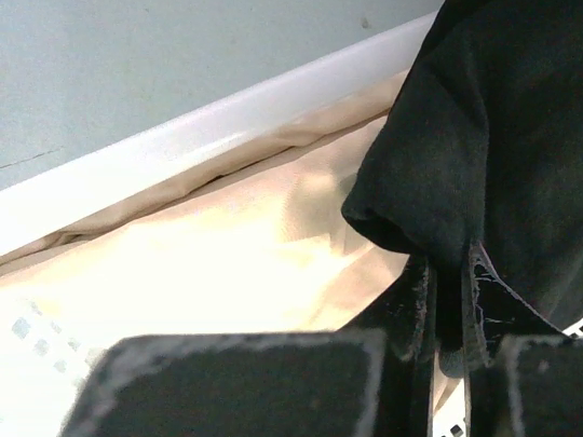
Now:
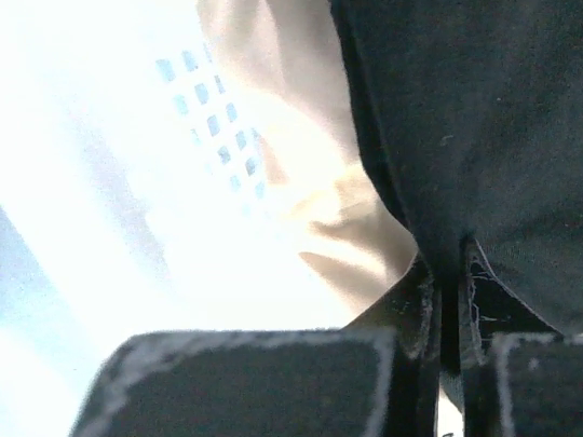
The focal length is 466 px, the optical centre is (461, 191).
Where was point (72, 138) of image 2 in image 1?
out of view
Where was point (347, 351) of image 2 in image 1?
on the gripper
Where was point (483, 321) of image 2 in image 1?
on the gripper
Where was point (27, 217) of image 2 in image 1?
out of view
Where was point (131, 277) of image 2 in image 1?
out of view
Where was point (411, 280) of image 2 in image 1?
on the gripper
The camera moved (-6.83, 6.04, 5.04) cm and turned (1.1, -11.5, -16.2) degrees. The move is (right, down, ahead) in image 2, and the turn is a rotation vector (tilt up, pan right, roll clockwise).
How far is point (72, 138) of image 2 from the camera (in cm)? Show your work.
Same point in image 1: out of view, so can't triangulate
Depth by eye ~ 18.4 cm
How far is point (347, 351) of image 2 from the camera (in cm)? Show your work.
Same point in image 1: it moves with the camera, so can't triangulate
Depth by eye ~ 3.4 cm
